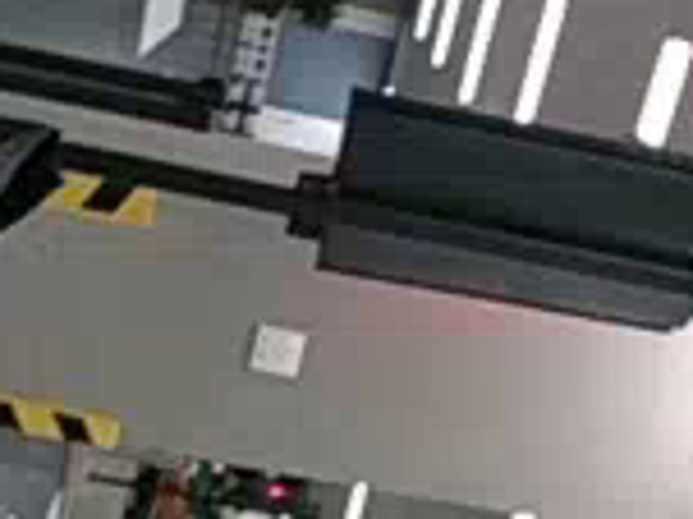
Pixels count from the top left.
How far into the scene is the surface at column 291, row 84, counting from the camera? A rough figure will do.
Answer: Approximately 9.0 meters.
What is the distance between the camera and the surface at column 520, row 245? A rough figure will do.
Answer: Approximately 1.6 meters.
What's the depth to the surface at column 392, row 342? A rough figure will do.
Answer: Approximately 2.5 meters.
